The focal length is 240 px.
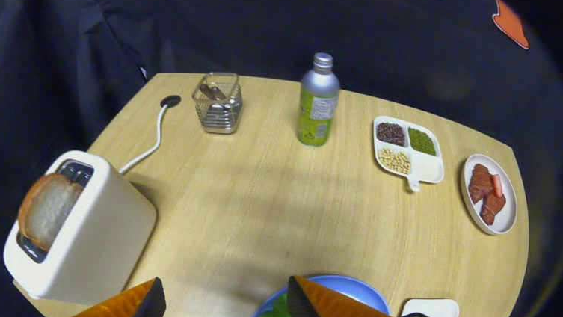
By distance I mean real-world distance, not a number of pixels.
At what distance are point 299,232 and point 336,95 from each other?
0.836ft

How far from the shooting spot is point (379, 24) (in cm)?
45.4

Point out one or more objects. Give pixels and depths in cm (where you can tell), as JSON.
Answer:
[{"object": "white tray", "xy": [433, 309]}, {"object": "cream toaster", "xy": [92, 233], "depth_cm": 20.9}, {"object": "wooden table", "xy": [234, 204], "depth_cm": 39.4}, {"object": "glass holder", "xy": [217, 102]}, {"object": "silver-capped bottle", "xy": [318, 101], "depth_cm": 38.8}]

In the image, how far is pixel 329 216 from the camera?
38.7 centimetres

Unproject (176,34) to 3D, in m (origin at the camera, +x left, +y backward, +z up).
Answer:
(0.347, -0.733, 0.537)

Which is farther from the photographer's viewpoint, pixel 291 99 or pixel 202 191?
pixel 291 99

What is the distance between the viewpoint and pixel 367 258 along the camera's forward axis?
1.115 feet

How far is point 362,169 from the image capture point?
45.3 centimetres

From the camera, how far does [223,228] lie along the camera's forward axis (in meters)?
0.364

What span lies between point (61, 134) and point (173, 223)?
69.9cm

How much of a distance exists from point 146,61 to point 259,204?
2.788 feet

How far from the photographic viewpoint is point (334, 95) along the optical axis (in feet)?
1.247

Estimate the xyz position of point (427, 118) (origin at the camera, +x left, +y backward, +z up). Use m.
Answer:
(-0.395, -0.562, 0.130)

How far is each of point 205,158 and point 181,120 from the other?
0.156 meters

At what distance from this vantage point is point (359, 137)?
1.665 ft

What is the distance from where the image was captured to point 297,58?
65.8 cm

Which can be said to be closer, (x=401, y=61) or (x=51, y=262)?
(x=51, y=262)

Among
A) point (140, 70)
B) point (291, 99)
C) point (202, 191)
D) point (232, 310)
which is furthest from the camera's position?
point (140, 70)
